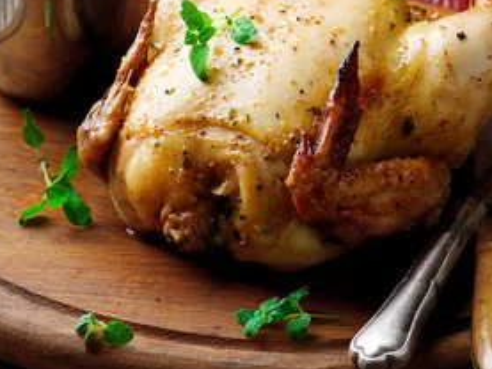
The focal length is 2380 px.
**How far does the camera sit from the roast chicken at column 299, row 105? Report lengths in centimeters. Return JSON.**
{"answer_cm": 64.5}

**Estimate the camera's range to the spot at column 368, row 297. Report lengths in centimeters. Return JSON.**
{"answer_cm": 64.9}

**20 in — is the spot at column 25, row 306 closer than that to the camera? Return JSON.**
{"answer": false}

